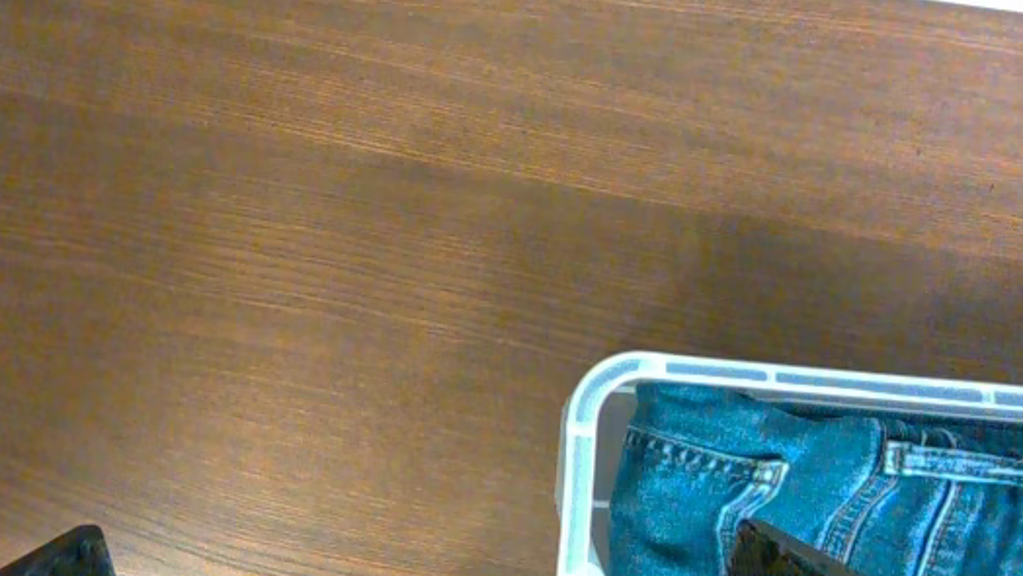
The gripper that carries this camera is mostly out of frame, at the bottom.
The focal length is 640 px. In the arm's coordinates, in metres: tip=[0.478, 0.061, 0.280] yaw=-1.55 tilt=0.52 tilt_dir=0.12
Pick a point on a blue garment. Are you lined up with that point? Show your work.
Blue garment: at (912, 498)
Going straight down, the gripper lands at: (447, 420)
Error right in the image ≈ 0.196 m
Error up in the image ≈ -0.022 m
Image right, in the arm's axes = (cos(yaw), sin(yaw)) = (cos(-1.55), sin(-1.55)) = (0.021, -1.000)
Image up, in the arm's axes = (-sin(yaw), cos(yaw)) = (1.000, 0.021)
Move = error right × image right + error up × image up = 0.196 × (0.021, -1.000) + (-0.022) × (1.000, 0.021) = (-0.018, -0.196) m
New position = tip + move = (0.478, 0.061) + (-0.018, -0.196) = (0.460, -0.135) m
Length of the move = √((-0.018)² + (-0.196)²) = 0.197 m
Lined up (within 0.02 m)? 0.197 ≥ 0.02, so no
